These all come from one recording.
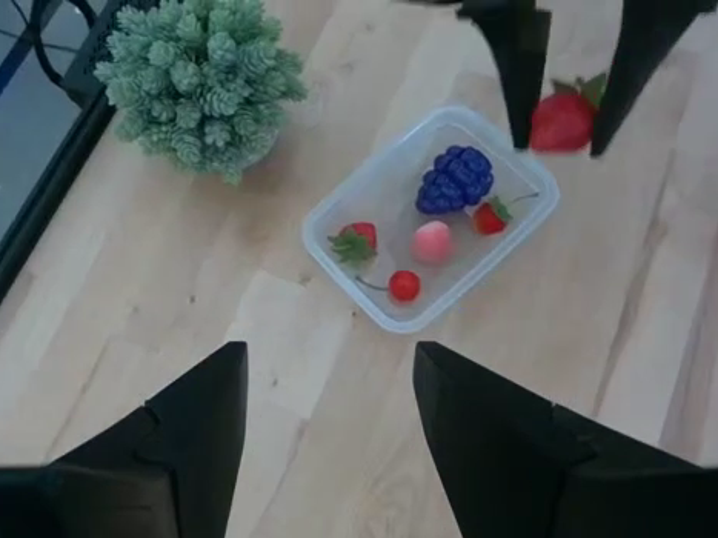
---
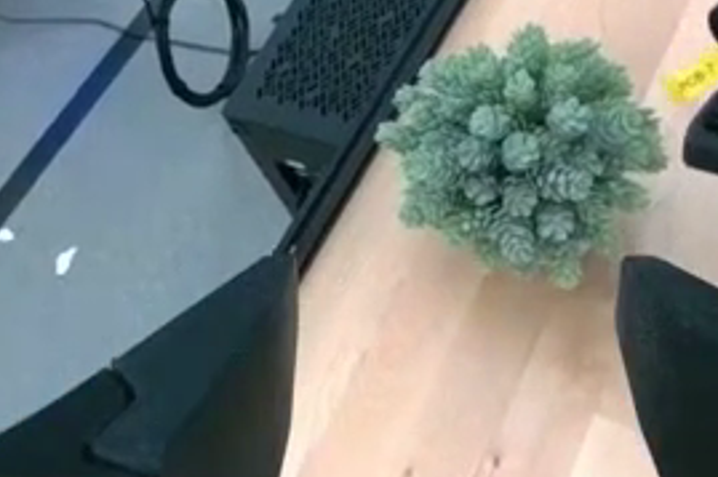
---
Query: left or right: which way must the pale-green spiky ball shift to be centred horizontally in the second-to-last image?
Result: Right
